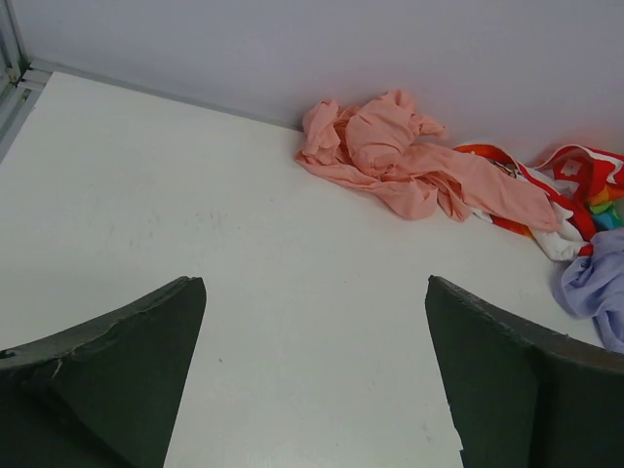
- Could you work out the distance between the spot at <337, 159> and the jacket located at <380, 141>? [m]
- 0.080 m.
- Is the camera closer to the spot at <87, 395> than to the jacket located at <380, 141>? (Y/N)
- Y.
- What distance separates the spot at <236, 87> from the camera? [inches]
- 26.0 in.
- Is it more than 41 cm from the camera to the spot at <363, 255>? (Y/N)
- Y.
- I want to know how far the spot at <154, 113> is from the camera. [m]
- 0.613 m.
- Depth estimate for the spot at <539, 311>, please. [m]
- 0.669 m.
